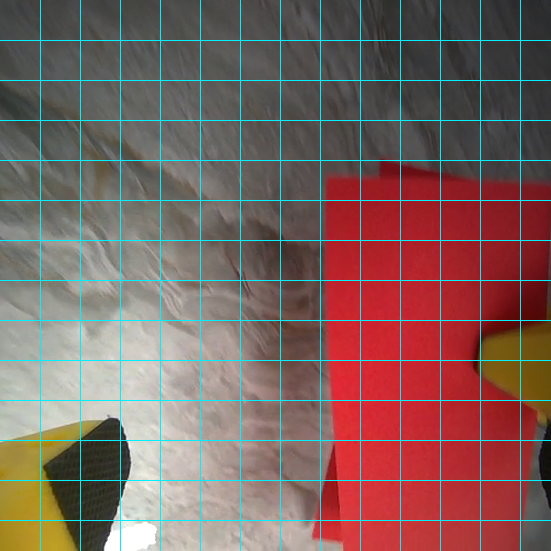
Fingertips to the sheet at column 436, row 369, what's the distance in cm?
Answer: About 9.1 centimetres
